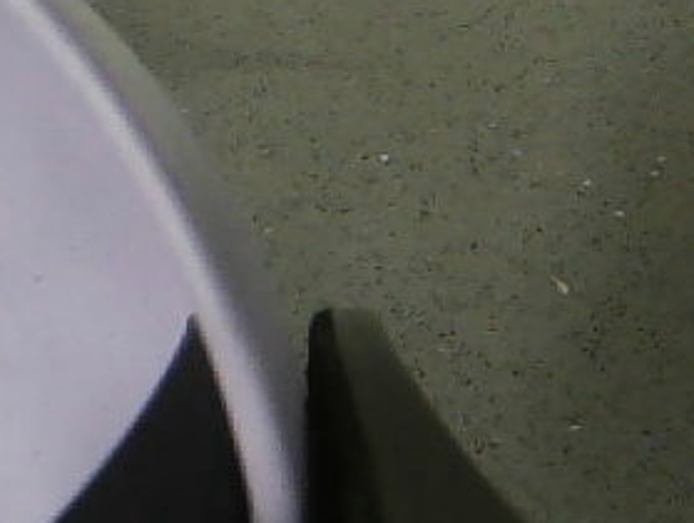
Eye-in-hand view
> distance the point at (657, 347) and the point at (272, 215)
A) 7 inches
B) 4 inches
A
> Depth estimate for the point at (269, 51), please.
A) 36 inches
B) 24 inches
B
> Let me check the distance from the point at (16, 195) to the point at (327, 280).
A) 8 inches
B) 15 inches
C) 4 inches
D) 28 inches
B
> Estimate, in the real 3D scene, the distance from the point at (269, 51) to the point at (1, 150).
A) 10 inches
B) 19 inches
B
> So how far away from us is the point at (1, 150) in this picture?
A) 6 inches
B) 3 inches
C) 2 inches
A
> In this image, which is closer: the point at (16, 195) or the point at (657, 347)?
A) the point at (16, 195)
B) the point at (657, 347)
A
